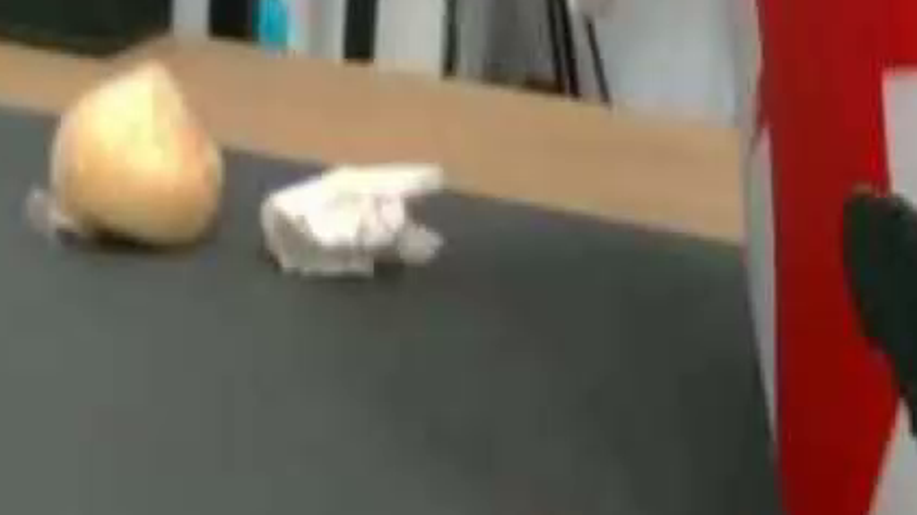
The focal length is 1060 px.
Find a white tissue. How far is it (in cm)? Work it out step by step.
Position in the image: (340, 222)
Opposite edges: (264, 227), (413, 218)
Size in the image = sqrt((413 - 264)^2 + (227 - 218)^2) = 149 px
Actual size ≈ 6.8 cm
Distance from the camera = focal length * actual size / size in the image = 1060 * 6.8 / 149 = 48.4 cm
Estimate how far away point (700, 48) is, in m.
2.890
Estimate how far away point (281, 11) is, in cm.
120.9
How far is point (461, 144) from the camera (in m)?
0.693
